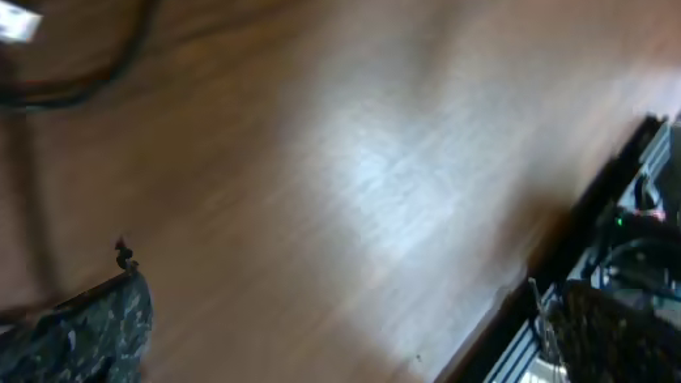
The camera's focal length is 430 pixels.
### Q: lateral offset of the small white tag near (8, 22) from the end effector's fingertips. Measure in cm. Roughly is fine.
Left 12 cm.

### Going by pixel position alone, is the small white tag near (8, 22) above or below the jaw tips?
Above.

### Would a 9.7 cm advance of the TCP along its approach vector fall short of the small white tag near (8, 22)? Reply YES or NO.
NO.

